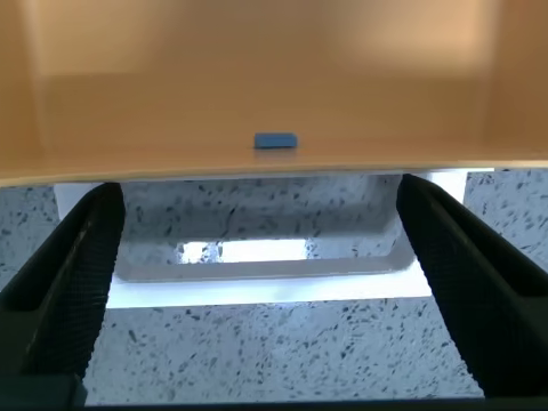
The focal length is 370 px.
Q: Is the sliding tray located at x=215, y=79 farther from the camera than the handle located at x=262, y=265? Reply YES or NO.
A: NO.
Q: depth from camera for the spot at pixel x=413, y=344
A: 20.8 cm.
Q: Which has the larger distance to the camera, the spot at pixel x=437, y=280 or the spot at pixel x=307, y=379?
A: The spot at pixel x=307, y=379.
Q: Determine whether the spot at pixel x=512, y=352 is located at a distance greater than 3.2 cm from the camera. Reply YES or NO.
A: YES.
Q: How far into the scene is the spot at pixel x=359, y=143, counting from the camera?
A: 14.4 cm.
